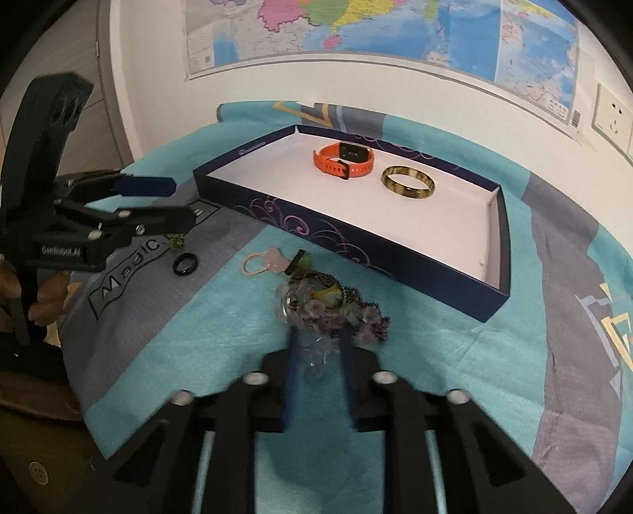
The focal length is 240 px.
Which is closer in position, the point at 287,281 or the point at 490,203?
the point at 287,281

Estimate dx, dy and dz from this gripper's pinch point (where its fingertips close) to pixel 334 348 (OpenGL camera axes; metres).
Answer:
(0.008, -0.004, 0.001)

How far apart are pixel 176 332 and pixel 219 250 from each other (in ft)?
0.247

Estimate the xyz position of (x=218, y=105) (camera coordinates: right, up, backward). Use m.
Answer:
(-0.274, 0.465, -0.511)

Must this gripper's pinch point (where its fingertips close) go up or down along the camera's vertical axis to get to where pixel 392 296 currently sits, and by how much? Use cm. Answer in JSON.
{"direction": "up", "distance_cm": 2.1}

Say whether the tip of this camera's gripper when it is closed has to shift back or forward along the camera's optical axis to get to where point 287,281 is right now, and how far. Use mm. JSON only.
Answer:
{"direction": "forward", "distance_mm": 30}

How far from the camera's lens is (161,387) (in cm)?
11.0

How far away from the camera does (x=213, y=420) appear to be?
62 mm

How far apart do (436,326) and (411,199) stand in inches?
5.63

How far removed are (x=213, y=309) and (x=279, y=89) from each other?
0.485 meters

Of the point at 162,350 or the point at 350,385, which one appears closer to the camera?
the point at 350,385

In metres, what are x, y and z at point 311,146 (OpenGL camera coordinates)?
(-0.009, 0.183, -0.315)

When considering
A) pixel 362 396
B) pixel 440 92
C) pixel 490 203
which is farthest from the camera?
pixel 440 92

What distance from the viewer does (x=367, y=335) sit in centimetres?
12.7

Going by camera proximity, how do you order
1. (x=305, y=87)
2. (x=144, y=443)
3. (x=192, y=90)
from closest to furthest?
(x=144, y=443) → (x=305, y=87) → (x=192, y=90)

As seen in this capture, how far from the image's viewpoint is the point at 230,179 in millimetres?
251

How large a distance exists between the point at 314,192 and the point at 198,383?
7.68 inches

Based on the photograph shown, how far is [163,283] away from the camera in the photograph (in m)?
0.160

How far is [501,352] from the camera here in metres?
0.121

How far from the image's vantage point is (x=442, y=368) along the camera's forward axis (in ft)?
0.393

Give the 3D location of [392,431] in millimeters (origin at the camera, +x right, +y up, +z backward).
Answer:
(20, -43, -54)

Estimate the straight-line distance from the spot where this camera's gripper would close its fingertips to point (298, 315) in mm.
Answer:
19

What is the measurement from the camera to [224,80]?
17.43 inches

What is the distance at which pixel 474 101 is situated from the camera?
23.7 cm

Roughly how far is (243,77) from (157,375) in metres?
0.612

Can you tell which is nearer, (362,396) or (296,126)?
(362,396)

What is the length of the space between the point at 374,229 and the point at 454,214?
3.83 inches
